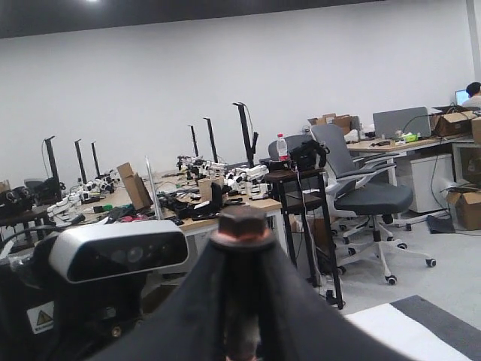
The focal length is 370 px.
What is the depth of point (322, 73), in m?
4.466
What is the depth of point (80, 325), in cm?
21.2
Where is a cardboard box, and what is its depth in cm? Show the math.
Pixel: (467, 203)
Opposite edges: (463, 193), (466, 228)
Size in the image = √((466 − 463)² + (228 − 193)²) = 35 px
True size ≈ 27.1 cm
Depth = focal length × true size ÷ size in the image = 370 × 27.1 ÷ 35 = 286.5 cm
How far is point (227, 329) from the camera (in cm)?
10.4
